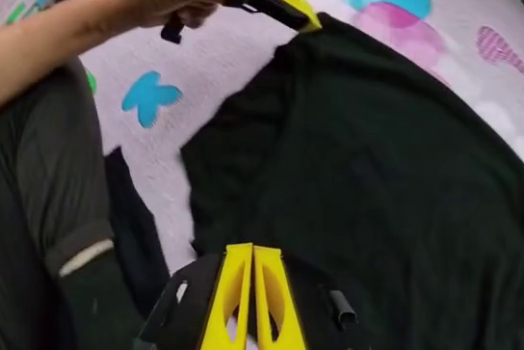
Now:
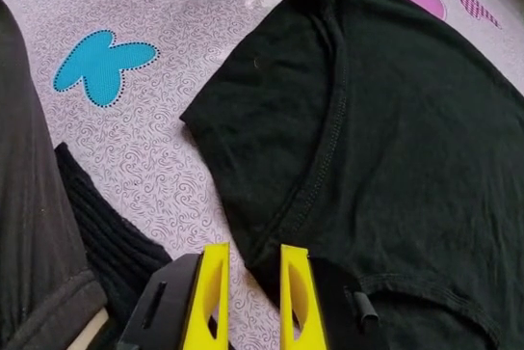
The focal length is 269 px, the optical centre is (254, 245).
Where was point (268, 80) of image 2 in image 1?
[237, 126]
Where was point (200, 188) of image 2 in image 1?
[181, 190]
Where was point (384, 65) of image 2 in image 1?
[332, 117]
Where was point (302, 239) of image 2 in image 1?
[224, 233]
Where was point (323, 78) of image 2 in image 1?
[275, 127]
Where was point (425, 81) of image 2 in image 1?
[371, 132]
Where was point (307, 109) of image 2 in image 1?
[255, 150]
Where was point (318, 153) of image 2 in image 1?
[251, 182]
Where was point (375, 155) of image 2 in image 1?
[293, 189]
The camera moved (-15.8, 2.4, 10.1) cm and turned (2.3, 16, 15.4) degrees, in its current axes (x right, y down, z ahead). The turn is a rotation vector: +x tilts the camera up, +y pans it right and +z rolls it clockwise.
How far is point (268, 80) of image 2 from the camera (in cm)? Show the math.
Match in image 1: (237, 126)
Lens distortion: too large to triangulate
Depth ≈ 20.3 cm
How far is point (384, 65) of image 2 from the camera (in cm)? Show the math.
Match in image 1: (332, 117)
Lens distortion: too large to triangulate
Depth ≈ 20.8 cm
